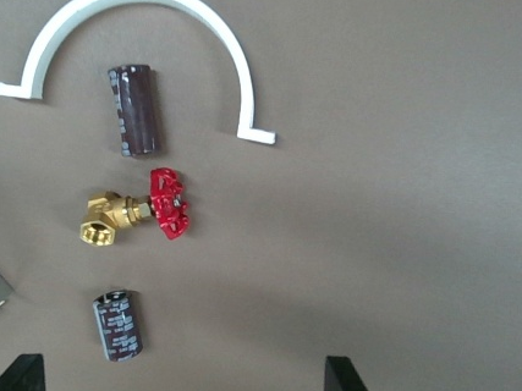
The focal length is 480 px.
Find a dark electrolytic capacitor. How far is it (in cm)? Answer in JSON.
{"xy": [130, 81], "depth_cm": 32.4}
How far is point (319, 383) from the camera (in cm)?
38.7
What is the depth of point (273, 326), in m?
0.380
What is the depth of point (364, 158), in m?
0.355
